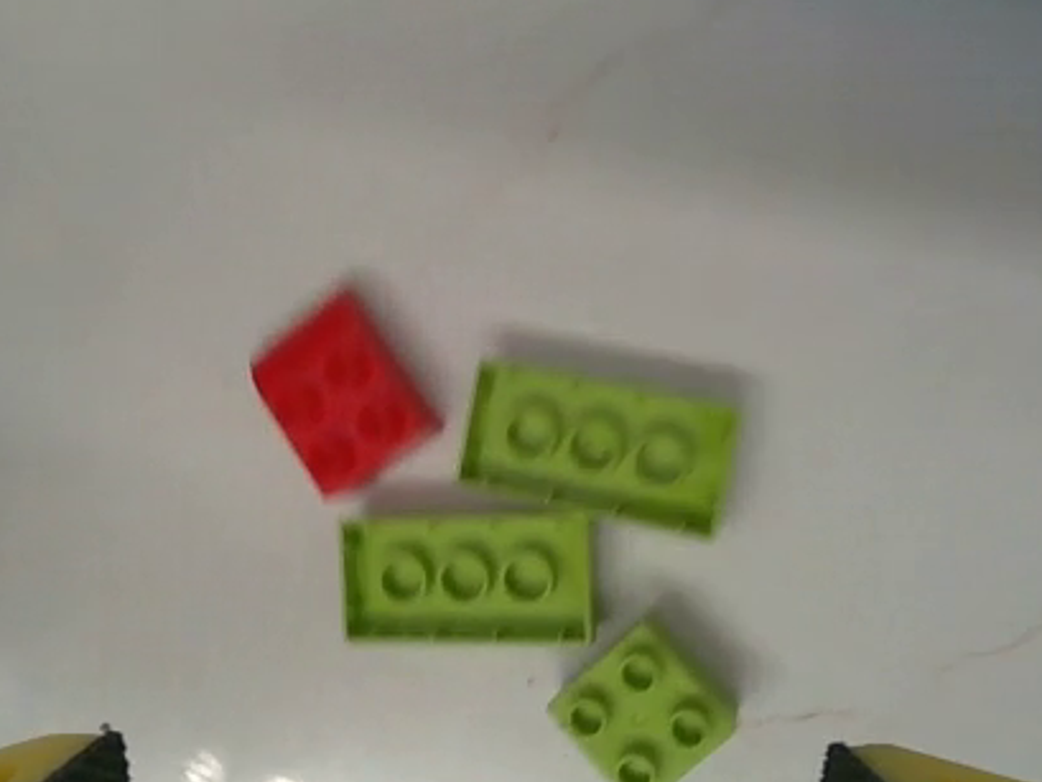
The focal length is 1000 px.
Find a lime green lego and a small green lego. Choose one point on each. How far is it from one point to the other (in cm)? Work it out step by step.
Lime green lego: at (559, 439), depth ≈ 24.3 cm
Small green lego: at (645, 714), depth ≈ 22.8 cm
Difference across the image ≈ 6.5 cm
Depth difference = 24.3 - 22.8 = 1.5 cm
Distance = sqrt(difference across the image^2 + depth difference^2) = sqrt(6.5^2 + 1.5^2) = 6.7 cm
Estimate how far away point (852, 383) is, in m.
0.23
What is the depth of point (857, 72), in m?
0.23
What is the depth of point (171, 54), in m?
0.28
